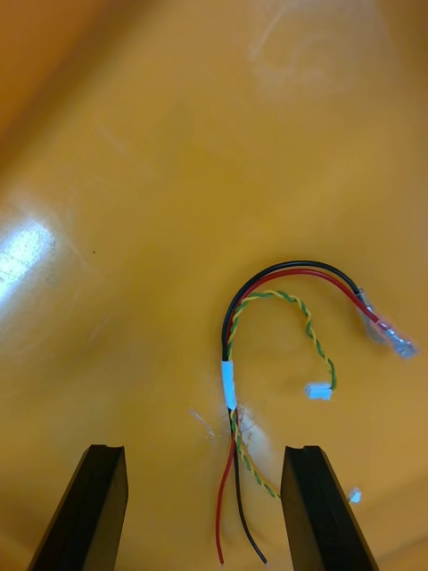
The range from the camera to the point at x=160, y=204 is 12.3 centimetres.
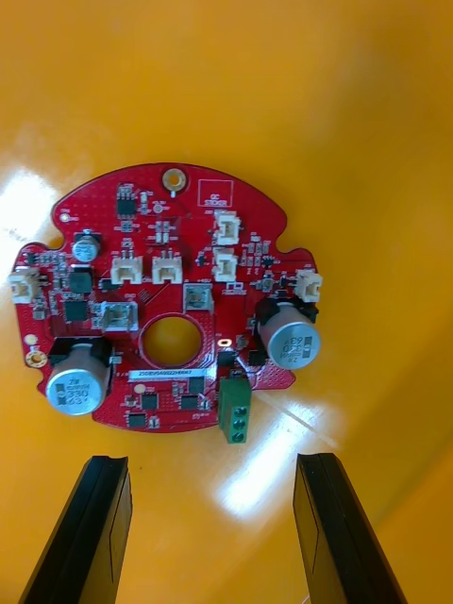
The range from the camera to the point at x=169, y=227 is 10.5 centimetres.
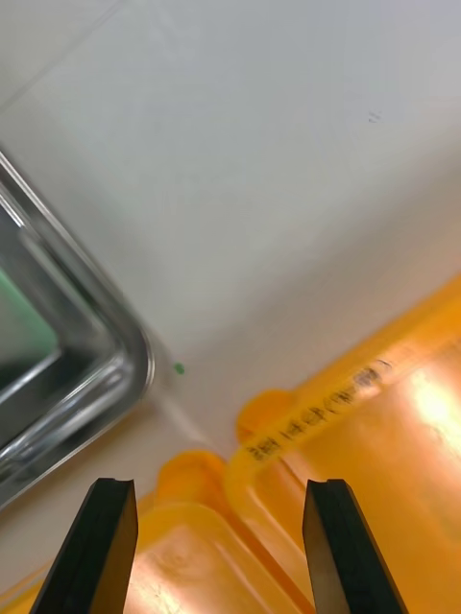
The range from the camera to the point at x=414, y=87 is 21.9 centimetres.
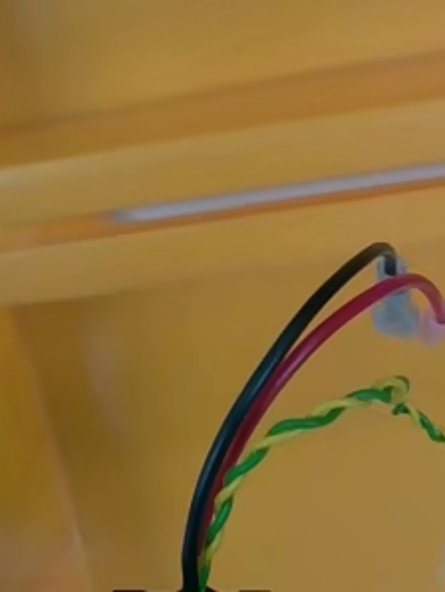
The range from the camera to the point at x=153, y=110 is 23.9 centimetres.
